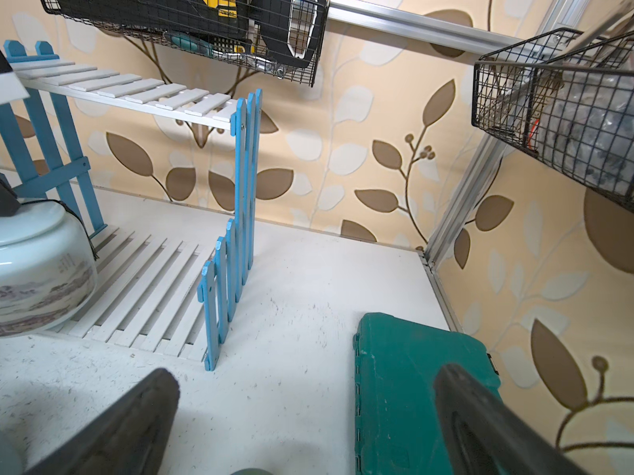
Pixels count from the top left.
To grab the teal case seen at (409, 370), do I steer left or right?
right
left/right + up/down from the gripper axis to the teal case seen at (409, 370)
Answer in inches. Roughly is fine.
5in right and 9in down
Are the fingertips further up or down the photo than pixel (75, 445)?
up
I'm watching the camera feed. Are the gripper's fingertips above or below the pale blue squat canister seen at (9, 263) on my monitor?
below
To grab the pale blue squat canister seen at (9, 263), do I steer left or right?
left
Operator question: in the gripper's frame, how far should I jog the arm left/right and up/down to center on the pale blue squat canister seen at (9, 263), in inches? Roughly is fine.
11in left and 2in down
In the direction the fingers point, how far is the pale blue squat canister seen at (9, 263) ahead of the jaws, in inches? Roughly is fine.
6in
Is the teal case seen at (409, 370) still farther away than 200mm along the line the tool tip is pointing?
no
